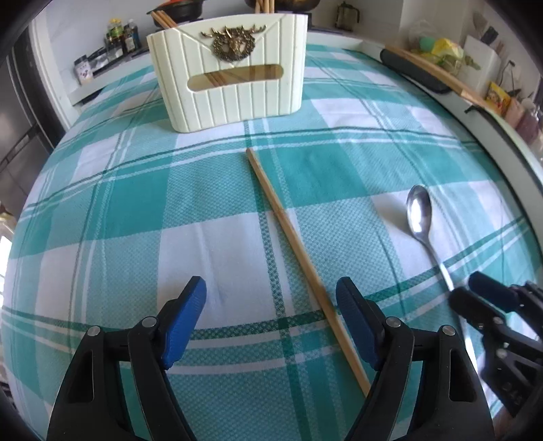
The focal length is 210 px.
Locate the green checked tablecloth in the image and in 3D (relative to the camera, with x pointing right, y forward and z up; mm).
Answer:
(101,203), at (-170, 161, 22)

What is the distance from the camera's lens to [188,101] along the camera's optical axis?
17.7 cm

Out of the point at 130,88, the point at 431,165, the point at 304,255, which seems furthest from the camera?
the point at 130,88

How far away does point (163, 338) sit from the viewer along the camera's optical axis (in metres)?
0.064

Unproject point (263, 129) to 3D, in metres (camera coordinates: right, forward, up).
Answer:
(-0.006, 0.209, 0.102)

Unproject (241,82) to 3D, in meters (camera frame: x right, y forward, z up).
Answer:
(-0.029, 0.176, 0.144)

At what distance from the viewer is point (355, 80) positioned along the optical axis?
0.310 meters

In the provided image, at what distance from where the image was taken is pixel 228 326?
111mm

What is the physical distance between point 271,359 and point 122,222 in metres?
0.158

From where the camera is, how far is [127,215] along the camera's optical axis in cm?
15.3

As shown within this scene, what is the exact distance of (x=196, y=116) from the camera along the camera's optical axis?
0.637ft

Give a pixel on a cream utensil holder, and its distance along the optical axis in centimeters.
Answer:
(230, 78), 16.9 centimeters

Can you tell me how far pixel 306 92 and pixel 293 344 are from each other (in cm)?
31.1

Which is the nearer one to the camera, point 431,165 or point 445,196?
point 445,196

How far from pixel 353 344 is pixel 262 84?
9.40 inches

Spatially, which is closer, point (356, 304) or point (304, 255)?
point (356, 304)

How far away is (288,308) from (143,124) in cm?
29.3

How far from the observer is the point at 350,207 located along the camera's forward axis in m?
0.155

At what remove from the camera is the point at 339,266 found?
0.130 meters
